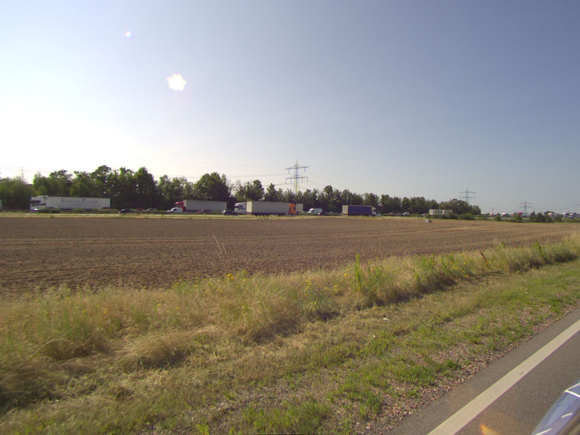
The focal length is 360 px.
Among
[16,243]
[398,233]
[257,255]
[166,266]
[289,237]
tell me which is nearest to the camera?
[166,266]

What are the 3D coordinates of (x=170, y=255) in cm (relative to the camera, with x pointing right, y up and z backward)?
(-497, -154, -1503)

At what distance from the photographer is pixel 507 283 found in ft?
27.6

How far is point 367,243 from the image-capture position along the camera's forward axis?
26.6 meters

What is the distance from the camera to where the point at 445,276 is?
27.3ft

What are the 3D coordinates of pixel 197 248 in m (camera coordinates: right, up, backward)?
(-4.87, -1.56, -18.81)

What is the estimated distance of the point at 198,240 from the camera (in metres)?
25.5

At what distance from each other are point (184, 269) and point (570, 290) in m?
10.1

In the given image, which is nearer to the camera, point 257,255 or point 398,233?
point 257,255

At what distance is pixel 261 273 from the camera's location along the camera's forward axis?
438 inches

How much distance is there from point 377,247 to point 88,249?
16367 millimetres

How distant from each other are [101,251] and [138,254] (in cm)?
209

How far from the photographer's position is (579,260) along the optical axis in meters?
14.1

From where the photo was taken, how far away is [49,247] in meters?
17.4

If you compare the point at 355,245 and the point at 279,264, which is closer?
the point at 279,264

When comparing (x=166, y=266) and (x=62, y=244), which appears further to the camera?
(x=62, y=244)

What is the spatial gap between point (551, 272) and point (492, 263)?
1.70 meters

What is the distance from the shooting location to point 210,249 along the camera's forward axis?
18.7 metres

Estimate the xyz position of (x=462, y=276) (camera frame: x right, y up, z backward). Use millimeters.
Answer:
(4206, -1382, -8824)

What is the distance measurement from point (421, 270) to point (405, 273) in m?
0.38

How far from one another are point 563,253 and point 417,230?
1227 inches

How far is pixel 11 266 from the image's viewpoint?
427 inches

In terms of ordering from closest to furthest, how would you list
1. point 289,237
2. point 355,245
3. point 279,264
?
point 279,264
point 355,245
point 289,237
